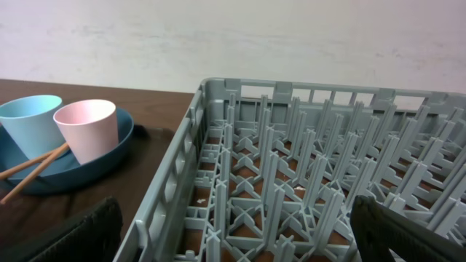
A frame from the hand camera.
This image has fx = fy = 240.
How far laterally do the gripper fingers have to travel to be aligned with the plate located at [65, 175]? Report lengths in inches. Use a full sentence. The TCP must translate sideways to align with the plate located at [65, 175], by 7.9 in to the left.
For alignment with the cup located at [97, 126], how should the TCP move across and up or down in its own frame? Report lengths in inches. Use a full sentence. Move the gripper 6.9 in to the left and 2.1 in down.
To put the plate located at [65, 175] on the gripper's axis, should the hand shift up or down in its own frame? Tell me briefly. Shift down.
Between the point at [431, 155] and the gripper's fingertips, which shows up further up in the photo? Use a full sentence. In the photo, the point at [431, 155] appears further up.
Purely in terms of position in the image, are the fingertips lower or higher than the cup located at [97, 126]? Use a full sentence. The fingertips are lower in the image.
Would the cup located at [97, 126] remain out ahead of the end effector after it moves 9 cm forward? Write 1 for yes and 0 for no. 1
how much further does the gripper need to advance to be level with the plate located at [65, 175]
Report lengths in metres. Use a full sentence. Depth-wise, along the approach, the plate located at [65, 175] lies in front of the fingers by 0.162 m.
